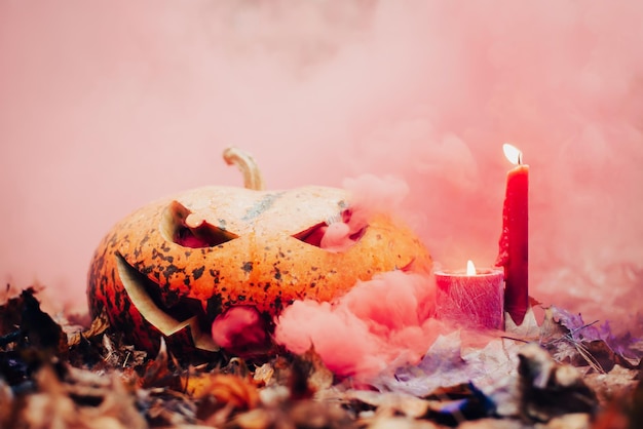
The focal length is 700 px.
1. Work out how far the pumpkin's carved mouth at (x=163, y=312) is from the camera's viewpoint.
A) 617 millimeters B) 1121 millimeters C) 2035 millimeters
A) 617 millimeters
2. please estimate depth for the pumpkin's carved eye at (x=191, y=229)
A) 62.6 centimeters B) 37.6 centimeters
A) 62.6 centimeters
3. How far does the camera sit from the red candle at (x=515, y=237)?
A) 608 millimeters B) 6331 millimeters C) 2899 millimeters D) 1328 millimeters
A) 608 millimeters
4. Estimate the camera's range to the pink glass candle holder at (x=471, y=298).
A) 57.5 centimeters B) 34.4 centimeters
A) 57.5 centimeters
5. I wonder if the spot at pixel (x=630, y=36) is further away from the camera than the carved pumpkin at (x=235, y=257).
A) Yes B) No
A) Yes
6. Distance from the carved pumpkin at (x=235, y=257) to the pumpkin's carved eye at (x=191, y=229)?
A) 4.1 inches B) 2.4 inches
B) 2.4 inches
